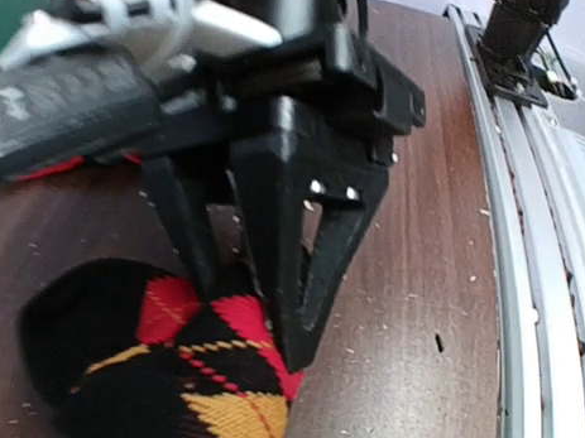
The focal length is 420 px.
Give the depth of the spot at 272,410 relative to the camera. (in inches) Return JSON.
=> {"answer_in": 4.6}
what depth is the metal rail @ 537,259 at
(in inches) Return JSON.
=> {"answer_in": 9.0}
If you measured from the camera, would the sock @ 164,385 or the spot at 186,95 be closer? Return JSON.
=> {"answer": "sock @ 164,385"}
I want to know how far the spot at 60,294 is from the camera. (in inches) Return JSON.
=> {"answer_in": 6.1}
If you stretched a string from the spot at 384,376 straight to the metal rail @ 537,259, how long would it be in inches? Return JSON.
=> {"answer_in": 5.2}
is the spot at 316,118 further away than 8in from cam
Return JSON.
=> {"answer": false}
